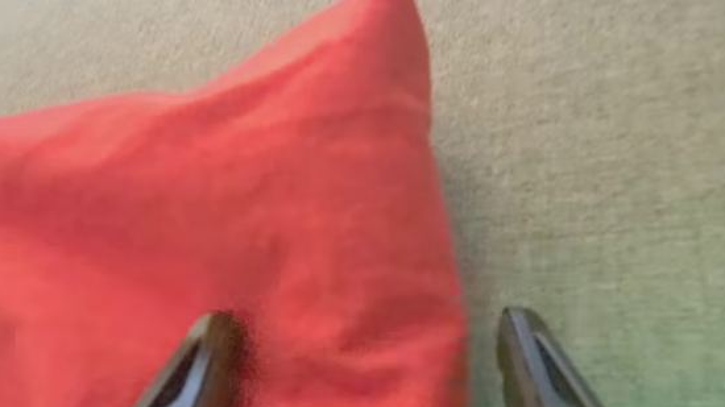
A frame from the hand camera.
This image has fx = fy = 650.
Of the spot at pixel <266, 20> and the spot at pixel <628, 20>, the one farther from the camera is the spot at pixel <266, 20>.
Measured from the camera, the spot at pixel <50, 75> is 25.8 cm away.
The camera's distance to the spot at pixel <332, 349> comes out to 9.6 cm.
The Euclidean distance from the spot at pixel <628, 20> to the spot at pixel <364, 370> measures 9.2 cm.
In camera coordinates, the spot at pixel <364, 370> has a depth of 9.4 cm.
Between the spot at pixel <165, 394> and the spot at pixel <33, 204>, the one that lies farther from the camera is the spot at pixel <33, 204>.
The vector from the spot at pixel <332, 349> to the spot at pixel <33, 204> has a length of 6.9 cm.
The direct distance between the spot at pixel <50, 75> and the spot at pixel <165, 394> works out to 20.7 cm.
